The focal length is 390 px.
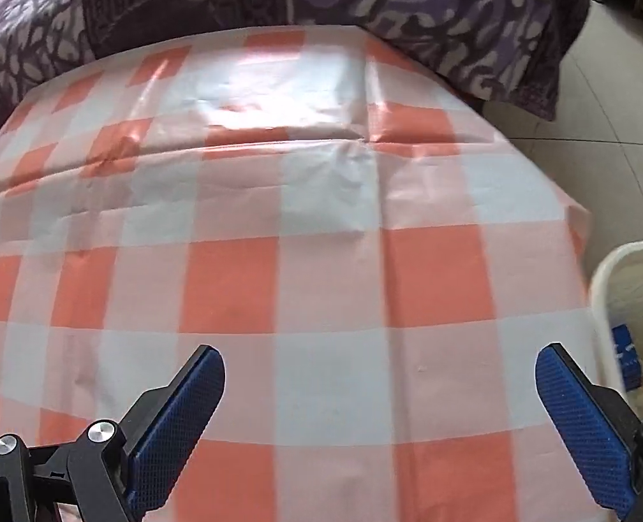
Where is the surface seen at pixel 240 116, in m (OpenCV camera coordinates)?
(-0.061, -0.102, 0.266)

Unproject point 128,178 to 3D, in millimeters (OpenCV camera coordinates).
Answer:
(-141, -57, 256)

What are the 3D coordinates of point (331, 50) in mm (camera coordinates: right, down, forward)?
(3, -179, 302)

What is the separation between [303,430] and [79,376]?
0.147m

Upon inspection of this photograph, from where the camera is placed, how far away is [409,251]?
0.205 m

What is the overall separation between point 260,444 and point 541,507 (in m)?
0.139

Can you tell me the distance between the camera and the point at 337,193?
227 millimetres

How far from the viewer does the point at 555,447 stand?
0.149m

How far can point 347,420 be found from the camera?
174 mm

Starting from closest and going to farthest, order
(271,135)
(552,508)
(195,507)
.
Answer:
(552,508) < (195,507) < (271,135)

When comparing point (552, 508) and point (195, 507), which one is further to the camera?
point (195, 507)

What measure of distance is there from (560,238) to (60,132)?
16.54 inches

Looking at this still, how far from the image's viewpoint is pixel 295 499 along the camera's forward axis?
6.38 inches

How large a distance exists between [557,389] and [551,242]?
133 millimetres

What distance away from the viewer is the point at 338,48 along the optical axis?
0.302 m

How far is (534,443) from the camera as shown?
0.153 m

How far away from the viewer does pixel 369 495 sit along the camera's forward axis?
15.8 cm

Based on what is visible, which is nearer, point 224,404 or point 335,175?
point 224,404

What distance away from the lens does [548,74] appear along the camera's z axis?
35.3cm

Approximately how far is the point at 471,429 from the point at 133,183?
0.259m

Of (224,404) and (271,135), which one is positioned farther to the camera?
(271,135)

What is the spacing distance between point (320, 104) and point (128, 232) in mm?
159

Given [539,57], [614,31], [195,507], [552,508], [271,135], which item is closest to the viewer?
[552,508]
